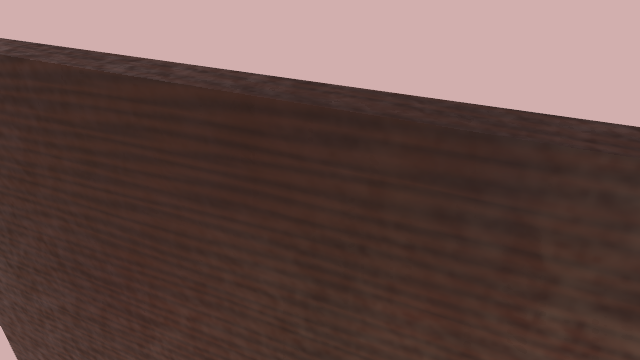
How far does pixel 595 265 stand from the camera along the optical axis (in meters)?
0.825

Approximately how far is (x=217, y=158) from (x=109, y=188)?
488 mm

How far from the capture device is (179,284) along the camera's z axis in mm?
1473

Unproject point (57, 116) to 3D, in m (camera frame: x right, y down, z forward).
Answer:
(-0.790, -0.191, 1.361)

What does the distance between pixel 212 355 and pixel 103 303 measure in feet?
1.740

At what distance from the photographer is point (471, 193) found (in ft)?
2.857

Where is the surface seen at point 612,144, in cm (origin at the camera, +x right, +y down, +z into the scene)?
(49.3, -6.0, 76.2)

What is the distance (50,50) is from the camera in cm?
139.2

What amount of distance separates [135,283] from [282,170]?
871 millimetres

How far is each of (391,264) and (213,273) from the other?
1.936 feet

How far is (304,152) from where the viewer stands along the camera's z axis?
1006mm

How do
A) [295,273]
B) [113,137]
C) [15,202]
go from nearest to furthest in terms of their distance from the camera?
[295,273], [113,137], [15,202]

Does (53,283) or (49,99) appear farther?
(53,283)

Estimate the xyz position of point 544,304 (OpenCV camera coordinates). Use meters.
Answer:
(0.451, 0.250, 0.907)

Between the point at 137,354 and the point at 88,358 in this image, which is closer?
the point at 137,354

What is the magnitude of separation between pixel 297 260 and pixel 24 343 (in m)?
2.056

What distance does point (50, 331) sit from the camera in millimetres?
2159

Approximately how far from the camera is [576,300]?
87.2 centimetres

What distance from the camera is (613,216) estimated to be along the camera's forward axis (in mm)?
773

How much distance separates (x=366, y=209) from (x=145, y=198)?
0.713 m

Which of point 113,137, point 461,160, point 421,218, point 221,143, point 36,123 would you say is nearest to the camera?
point 461,160

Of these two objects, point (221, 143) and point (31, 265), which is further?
point (31, 265)

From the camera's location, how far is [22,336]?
93.16 inches
